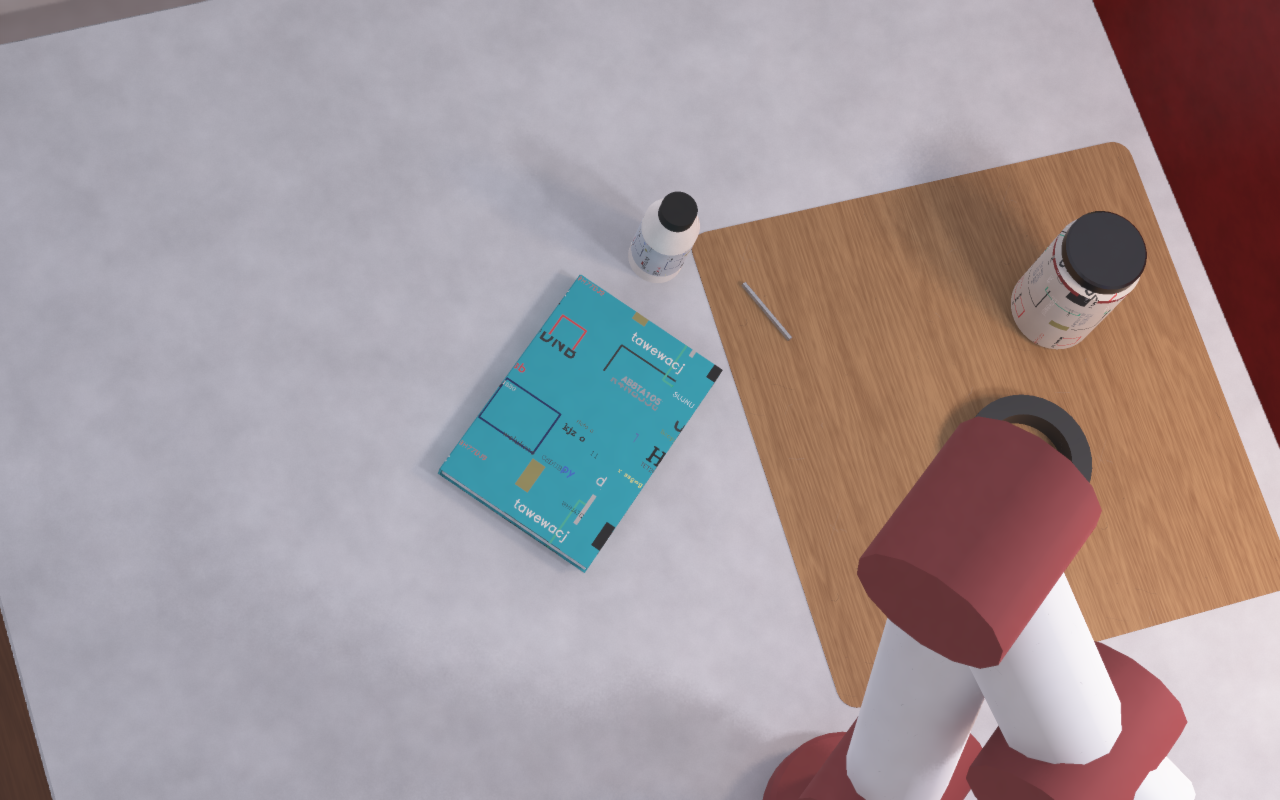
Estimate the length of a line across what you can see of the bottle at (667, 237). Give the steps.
Physical span ≈ 4.5 cm
Edges: (640, 224), (690, 249)
Span in pixels = √((690 − 640)² + (249 − 224)²) = 56 px
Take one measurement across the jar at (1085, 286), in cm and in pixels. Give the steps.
Physical span ≈ 7.2 cm
Edges: (1047, 248), (1110, 311)
Span in pixels = √((1110 − 1047)² + (311 − 248)²) = 89 px
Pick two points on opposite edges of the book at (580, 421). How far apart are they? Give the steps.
Physical span ≈ 14.1 cm
Edges: (509, 373), (653, 471)
Span in pixels = √((653 − 509)² + (471 − 373)²) = 174 px
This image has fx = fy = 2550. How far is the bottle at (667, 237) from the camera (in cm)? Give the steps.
Distance from the camera = focal length × physical span / span in pixels = 2550 × 4.5 / 56 = 204.9 cm
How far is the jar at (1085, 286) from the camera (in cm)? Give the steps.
Distance from the camera = focal length × physical span / span in pixels = 2550 × 7.2 / 89 = 206.3 cm
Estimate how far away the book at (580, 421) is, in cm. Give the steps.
Distance from the camera = focal length × physical span / span in pixels = 2550 × 14.1 / 174 = 206.6 cm
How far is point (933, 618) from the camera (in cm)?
143.3
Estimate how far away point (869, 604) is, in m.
2.06
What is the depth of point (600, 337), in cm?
208.0
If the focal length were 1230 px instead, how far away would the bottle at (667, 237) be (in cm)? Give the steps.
Distance from the camera = focal length × physical span / span in pixels = 1230 × 4.5 / 56 = 98.8 cm
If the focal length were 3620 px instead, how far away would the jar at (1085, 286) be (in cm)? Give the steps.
Distance from the camera = focal length × physical span / span in pixels = 3620 × 7.2 / 89 = 292.9 cm
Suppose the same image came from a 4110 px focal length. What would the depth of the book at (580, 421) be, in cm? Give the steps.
Distance from the camera = focal length × physical span / span in pixels = 4110 × 14.1 / 174 = 333.1 cm
